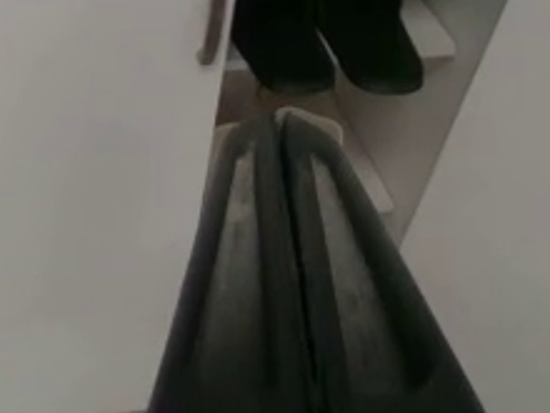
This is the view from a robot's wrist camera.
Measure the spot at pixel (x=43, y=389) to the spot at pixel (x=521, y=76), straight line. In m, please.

0.601 m

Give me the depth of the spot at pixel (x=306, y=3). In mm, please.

800 mm

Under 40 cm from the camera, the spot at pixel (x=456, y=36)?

no

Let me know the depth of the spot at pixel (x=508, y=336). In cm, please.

93.3 cm

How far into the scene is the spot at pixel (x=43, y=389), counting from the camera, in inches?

35.9 in

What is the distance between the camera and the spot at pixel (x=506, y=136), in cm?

80.1 cm

